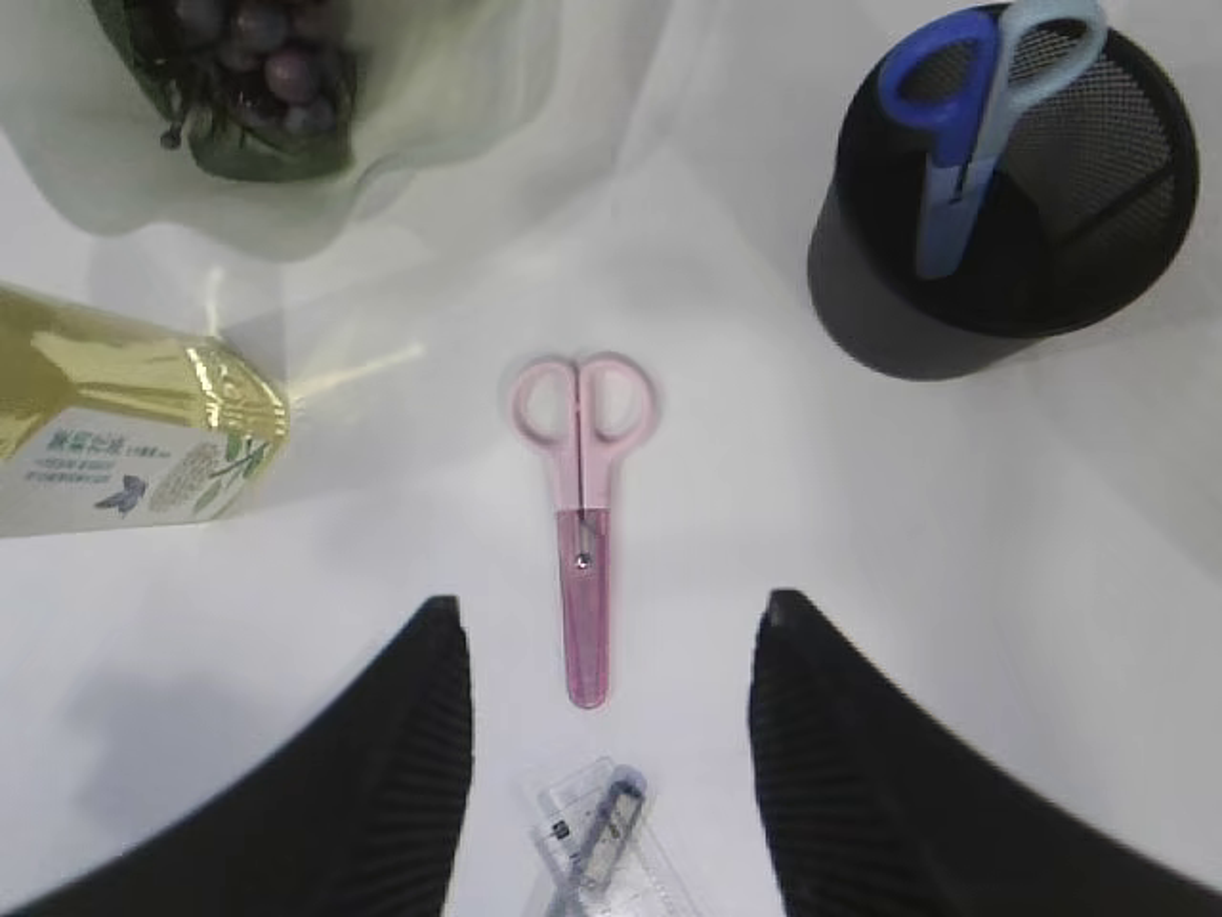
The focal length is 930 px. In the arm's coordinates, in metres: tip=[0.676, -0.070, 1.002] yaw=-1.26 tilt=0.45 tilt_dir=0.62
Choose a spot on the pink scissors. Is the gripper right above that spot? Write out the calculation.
Pink scissors: pixel (581, 554)
Going straight down, the gripper lands at: (680, 495)
Gap right in the picture ≈ -0.035 m
Gap up in the picture ≈ -0.020 m
Picture right, in the arm's axes = (cos(yaw), sin(yaw)) = (cos(-1.26), sin(-1.26)) = (0.306, -0.952)
Picture up, in the arm's axes = (-sin(yaw), cos(yaw)) = (0.952, 0.306)
Move = gap right × picture right + gap up × picture up = -0.035 × (0.306, -0.952) + (-0.020) × (0.952, 0.306) = (-0.030, 0.027) m
Goal = tip + move = (0.676, -0.070) + (-0.030, 0.027) = (0.646, -0.043) m
Length of the move = √((-0.030)² + 0.027²) = 0.040 m
Lined up (within 0.02 m)? 0.040 ≥ 0.02, so no
